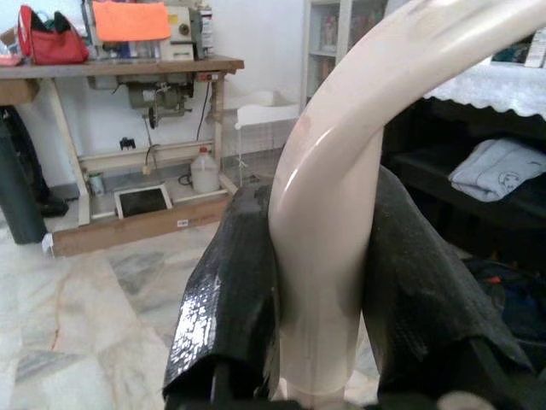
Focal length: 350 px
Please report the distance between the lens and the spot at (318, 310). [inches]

3 inches.

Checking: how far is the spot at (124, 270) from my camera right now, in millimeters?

1305 millimeters.

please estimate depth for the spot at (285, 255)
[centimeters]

7 centimeters.

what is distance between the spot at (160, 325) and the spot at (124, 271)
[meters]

0.33 meters.

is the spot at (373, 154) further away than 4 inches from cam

No.

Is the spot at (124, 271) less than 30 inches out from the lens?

No.

